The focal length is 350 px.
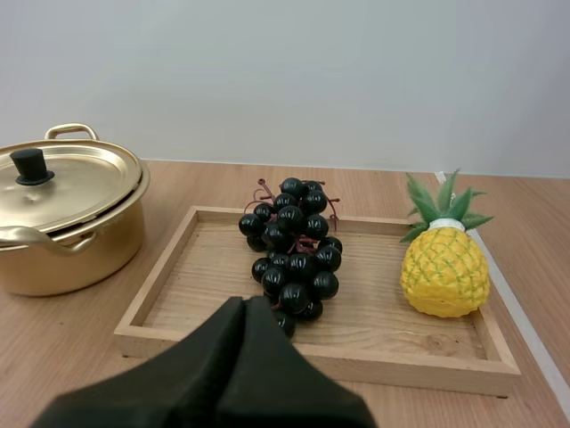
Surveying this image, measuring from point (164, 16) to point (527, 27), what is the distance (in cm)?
39.5

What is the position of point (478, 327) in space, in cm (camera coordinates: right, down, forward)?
(13.7, 7.9, 24.5)

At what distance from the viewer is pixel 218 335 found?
0.08 m

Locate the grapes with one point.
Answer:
(292, 250)

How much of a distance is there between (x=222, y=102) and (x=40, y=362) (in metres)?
0.33

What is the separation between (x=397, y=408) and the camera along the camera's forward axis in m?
0.21

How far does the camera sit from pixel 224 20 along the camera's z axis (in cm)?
38.6

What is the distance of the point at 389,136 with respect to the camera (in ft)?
1.46

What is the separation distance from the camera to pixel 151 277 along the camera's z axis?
272mm

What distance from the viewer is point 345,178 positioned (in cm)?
45.5

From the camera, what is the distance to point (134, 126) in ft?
1.55

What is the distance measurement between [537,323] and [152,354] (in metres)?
0.29

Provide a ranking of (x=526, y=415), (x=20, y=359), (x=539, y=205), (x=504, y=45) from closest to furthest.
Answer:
1. (x=526, y=415)
2. (x=20, y=359)
3. (x=504, y=45)
4. (x=539, y=205)

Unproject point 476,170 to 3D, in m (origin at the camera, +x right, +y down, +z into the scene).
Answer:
(0.255, -0.063, 0.460)

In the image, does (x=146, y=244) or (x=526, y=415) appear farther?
(x=146, y=244)

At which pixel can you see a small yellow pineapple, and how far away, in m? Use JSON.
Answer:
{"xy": [443, 264], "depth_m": 0.230}

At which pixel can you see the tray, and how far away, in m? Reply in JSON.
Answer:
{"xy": [178, 267], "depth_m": 0.305}

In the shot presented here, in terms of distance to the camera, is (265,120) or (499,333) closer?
(499,333)

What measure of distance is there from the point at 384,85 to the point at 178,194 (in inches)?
11.04

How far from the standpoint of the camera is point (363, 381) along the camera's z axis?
0.740 feet
